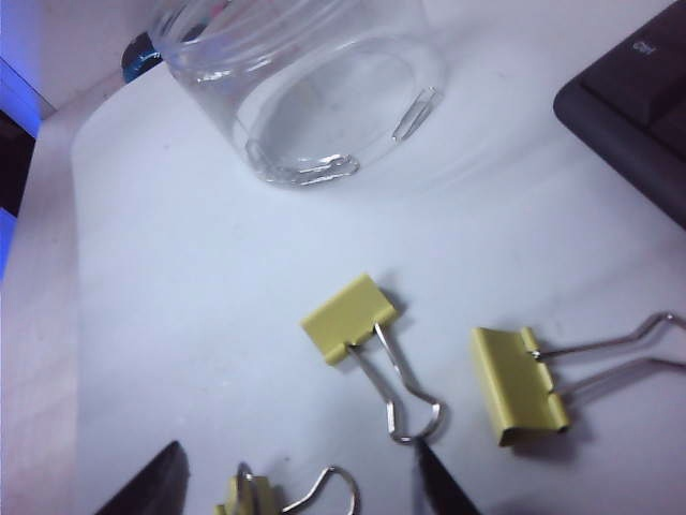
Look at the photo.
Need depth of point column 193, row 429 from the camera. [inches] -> The depth is 6.0 in.
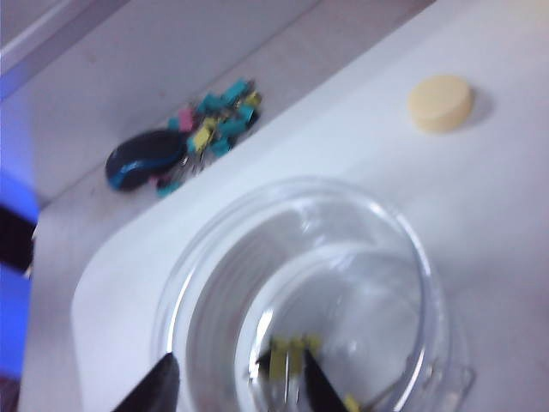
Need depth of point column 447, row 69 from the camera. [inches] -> The depth is 9.3 in.
